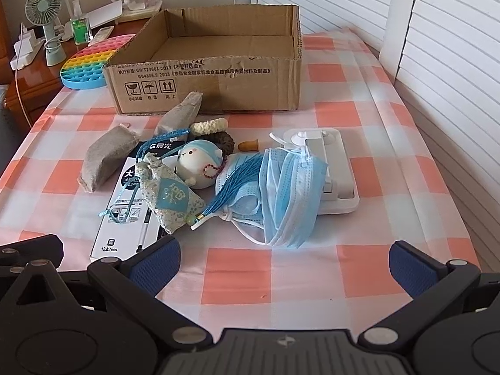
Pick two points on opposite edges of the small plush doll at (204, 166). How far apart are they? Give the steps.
Physical size ~ 4.1 cm
Endpoints: (180, 154), (218, 173)
Size in pixels = sqrt((218 - 180)**2 + (173 - 154)**2) = 42 px
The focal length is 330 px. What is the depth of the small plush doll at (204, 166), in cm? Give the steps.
Distance = focal length * physical size / size in pixels = 330 * 4.1 / 42 = 32.2 cm
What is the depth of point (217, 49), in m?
0.529
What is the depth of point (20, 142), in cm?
63.7
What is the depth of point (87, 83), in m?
0.459
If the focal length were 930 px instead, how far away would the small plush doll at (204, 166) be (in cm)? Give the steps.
Distance = focal length * physical size / size in pixels = 930 * 4.1 / 42 = 90.8 cm
